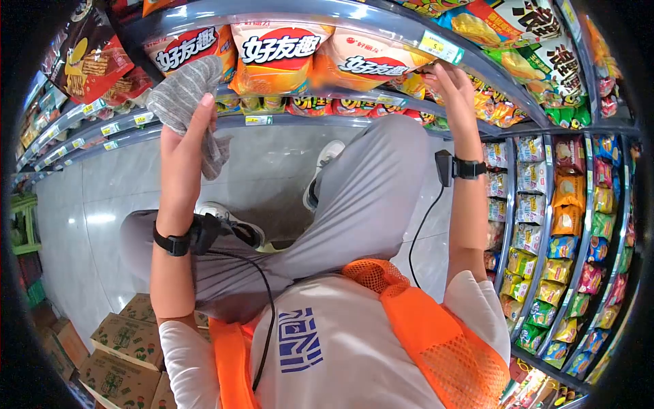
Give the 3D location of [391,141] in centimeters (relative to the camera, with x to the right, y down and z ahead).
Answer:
(10.5, -10.7, 33.5)

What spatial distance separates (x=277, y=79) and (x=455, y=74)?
1.070 ft

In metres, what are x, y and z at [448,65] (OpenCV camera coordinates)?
(0.221, -0.258, 0.280)

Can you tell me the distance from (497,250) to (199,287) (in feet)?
4.58

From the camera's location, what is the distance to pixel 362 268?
0.42 meters

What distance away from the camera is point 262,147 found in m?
0.73

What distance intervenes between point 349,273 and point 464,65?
48.4 cm

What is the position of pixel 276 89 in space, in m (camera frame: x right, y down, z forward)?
(-0.096, -0.204, 0.327)

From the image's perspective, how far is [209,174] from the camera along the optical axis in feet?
0.85

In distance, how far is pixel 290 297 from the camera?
334 millimetres

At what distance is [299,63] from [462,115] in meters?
0.28

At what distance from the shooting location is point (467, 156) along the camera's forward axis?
1.073ft

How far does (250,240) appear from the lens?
0.65 metres

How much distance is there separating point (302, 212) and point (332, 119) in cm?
37.6

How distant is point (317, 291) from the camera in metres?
0.34

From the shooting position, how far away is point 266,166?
0.75 m

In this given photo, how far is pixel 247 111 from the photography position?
60.2cm
